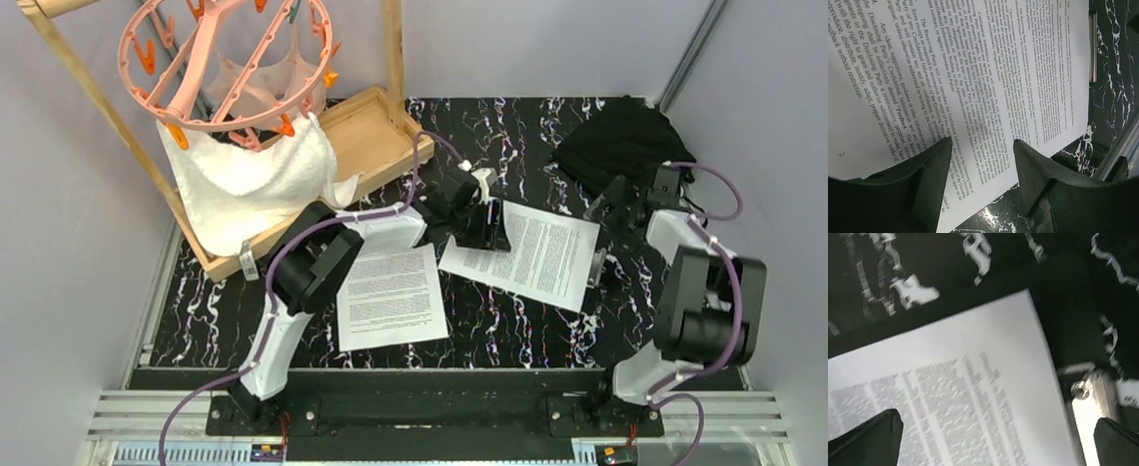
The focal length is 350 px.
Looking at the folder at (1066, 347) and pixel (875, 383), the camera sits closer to the folder at (1066, 347).
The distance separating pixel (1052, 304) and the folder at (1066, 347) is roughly 2.4 centimeters.
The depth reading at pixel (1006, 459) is 22.1 centimeters.
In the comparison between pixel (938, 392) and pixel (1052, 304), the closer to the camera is pixel (1052, 304).
